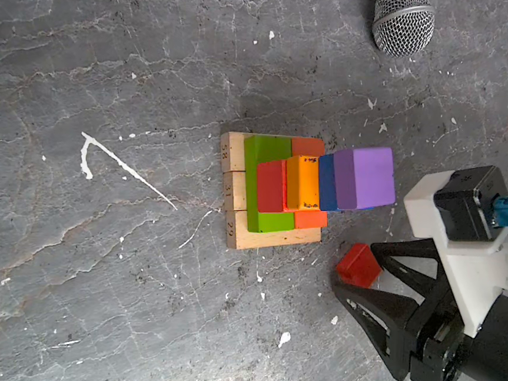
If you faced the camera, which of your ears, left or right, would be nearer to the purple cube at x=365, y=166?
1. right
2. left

2.

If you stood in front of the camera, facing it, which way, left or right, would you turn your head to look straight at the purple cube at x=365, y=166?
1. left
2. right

1.

